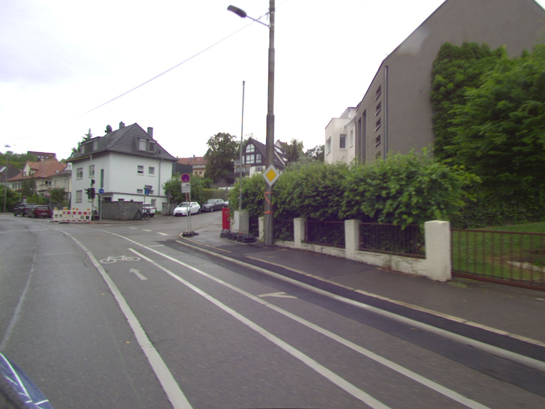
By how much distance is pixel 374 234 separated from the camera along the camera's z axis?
8.79m

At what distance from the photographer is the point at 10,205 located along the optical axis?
59.8 m

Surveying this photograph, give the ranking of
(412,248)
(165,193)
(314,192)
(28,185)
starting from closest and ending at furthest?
(412,248) → (314,192) → (165,193) → (28,185)

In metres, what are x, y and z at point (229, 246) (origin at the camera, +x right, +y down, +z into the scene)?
(-1.54, 1.48, 12.39)

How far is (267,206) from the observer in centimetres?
1329

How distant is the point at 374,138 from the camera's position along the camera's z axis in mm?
18112

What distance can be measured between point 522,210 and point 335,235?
36.2 feet

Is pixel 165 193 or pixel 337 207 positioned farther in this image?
pixel 165 193

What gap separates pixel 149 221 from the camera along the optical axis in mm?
33465

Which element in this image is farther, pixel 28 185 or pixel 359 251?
pixel 28 185

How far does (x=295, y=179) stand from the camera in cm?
1168

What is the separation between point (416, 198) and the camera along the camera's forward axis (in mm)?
7216

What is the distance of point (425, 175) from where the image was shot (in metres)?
7.38

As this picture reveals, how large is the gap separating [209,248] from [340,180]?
5360 millimetres

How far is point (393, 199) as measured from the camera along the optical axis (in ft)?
25.2

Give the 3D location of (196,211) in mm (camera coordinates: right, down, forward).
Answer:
(-8926, 751, 40059)

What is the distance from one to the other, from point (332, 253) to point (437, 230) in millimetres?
3286

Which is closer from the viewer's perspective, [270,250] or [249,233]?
[270,250]

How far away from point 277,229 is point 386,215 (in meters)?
4.55

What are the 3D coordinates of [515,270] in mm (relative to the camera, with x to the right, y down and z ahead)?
(6005, 1591, 8189)

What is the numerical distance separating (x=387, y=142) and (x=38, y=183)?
82.4 meters

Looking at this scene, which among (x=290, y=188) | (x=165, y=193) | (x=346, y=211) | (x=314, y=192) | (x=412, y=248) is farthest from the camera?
(x=165, y=193)

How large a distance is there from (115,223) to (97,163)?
51.1 feet
